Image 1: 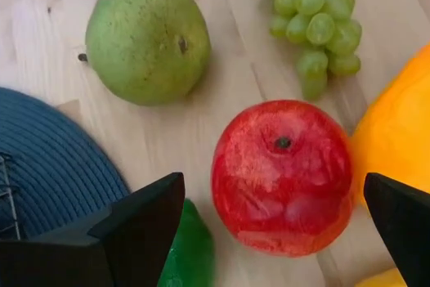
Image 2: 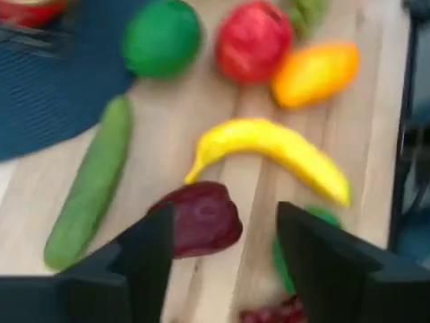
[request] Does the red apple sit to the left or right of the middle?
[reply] left
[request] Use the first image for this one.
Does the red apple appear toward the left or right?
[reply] right
